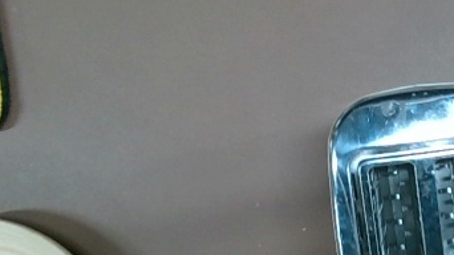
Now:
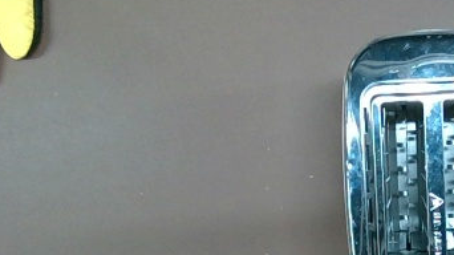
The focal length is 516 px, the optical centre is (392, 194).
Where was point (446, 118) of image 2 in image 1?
[439, 167]
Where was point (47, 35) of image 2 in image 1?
[15, 105]
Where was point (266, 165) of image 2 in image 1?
[256, 221]
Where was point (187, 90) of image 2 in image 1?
[167, 150]
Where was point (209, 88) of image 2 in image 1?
[189, 146]
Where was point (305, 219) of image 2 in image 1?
out of view
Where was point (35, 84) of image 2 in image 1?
[8, 156]
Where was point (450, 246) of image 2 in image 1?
out of view
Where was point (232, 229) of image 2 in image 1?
out of view
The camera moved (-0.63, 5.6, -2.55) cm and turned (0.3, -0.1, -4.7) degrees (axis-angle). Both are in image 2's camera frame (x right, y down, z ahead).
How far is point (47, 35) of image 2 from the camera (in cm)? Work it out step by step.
Match in image 1: (15, 105)
Lens distortion: too large to triangulate
Estimated depth ≈ 60.9 cm
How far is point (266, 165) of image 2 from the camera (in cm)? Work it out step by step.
Match in image 1: (256, 221)
Lens distortion: small
Without the rotation = (256, 221) rotated by (-0.3, 0.1, 4.7) degrees = (255, 212)
Disparity in y = 212 - 165 = 47 px
Pixels from centre = 212 - 194 = 18 px
Depth = (focal length * move down - pixels from centre * move ahead) / disparity = (516 * 5.6 - 18 * (-2.55)) / 47 = (2889.6 - (-45.9)) / 47 = 2935.5 / 47 = 62.5 cm
